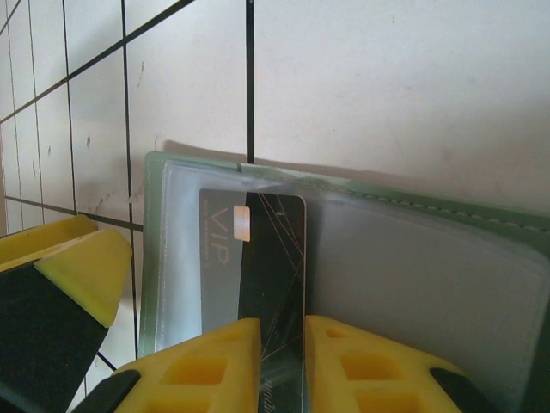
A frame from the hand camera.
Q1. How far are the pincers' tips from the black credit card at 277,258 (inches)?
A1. 0.9

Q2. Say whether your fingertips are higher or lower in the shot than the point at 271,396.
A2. higher

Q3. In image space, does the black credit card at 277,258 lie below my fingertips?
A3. no

